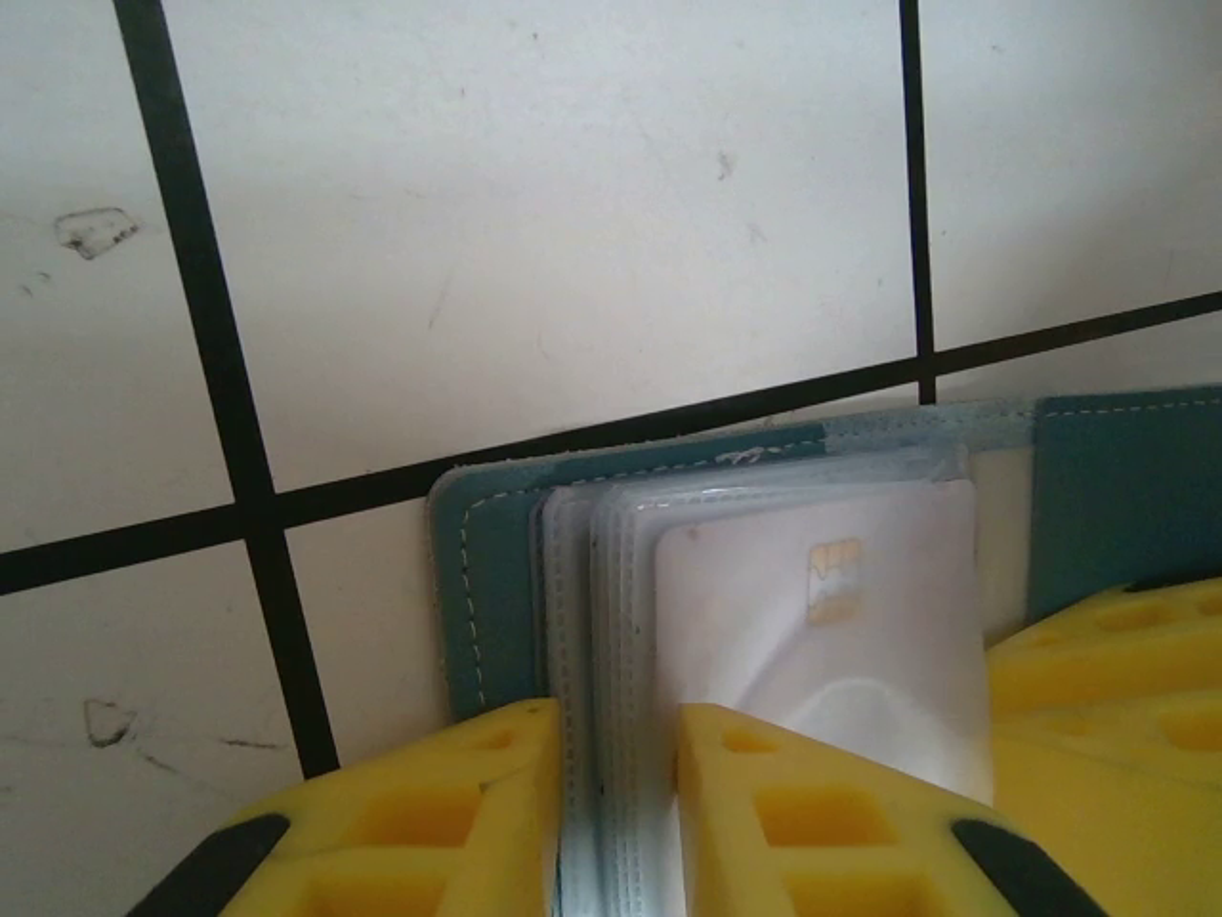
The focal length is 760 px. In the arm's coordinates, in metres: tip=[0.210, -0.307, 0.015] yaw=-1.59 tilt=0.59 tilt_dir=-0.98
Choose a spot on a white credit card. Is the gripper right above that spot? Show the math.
White credit card: pixel (821, 612)
Spot straight below the gripper: (618, 738)
Offset right in the image ≈ 0.029 m
Offset up in the image ≈ 0.014 m
Image right, in the arm's axes = (cos(yaw), sin(yaw)) = (cos(-1.59), sin(-1.59)) = (-0.019, -1.000)
Image up, in the arm's axes = (-sin(yaw), cos(yaw)) = (1.000, -0.019)
Move = offset right * image right + offset up * image up = 0.029 * (-0.019, -1.000) + 0.014 * (1.000, -0.019) = (0.013, -0.029) m
Goal = tip + move = (0.210, -0.307) + (0.013, -0.029) = (0.223, -0.336) m
Distance to move = sqrt(0.013^2 + (-0.029)^2) = 0.032 m
Lined up (within 0.02 m)? 0.032 >= 0.02, so no
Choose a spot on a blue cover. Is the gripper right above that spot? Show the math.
Blue cover: pixel (487, 595)
Spot straight below the gripper: (618, 738)
Offset right in the image ≈ -0.014 m
Offset up in the image ≈ 0.019 m
Image right, in the arm's axes = (cos(yaw), sin(yaw)) = (cos(-1.59), sin(-1.59)) = (-0.019, -1.000)
Image up, in the arm's axes = (-sin(yaw), cos(yaw)) = (1.000, -0.019)
Move = offset right * image right + offset up * image up = -0.014 * (-0.019, -1.000) + 0.019 * (1.000, -0.019) = (0.019, 0.014) m
Goal = tip + move = (0.210, -0.307) + (0.019, 0.014) = (0.229, -0.293) m
Distance to move = sqrt(0.019^2 + 0.014^2) = 0.024 m
Lined up (within 0.02 m)? 0.024 >= 0.02, so no
